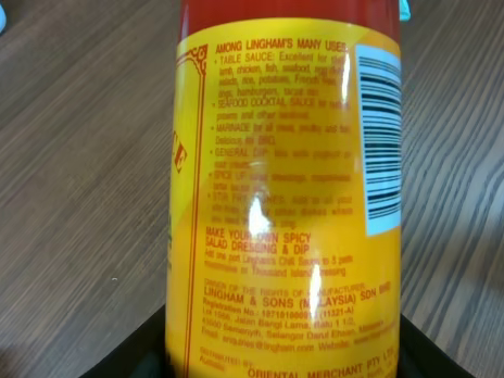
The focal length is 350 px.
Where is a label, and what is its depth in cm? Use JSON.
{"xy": [284, 267], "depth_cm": 5.6}
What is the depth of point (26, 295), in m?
0.258
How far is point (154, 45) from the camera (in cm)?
34.6
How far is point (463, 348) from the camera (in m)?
0.278
